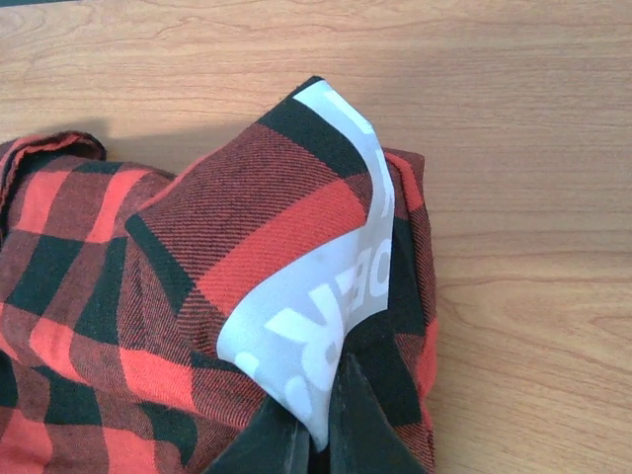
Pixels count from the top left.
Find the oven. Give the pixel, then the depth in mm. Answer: This image doesn't seem to have an oven in it.
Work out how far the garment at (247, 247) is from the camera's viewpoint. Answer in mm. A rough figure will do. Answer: The garment at (247, 247) sits about 86 millimetres away.
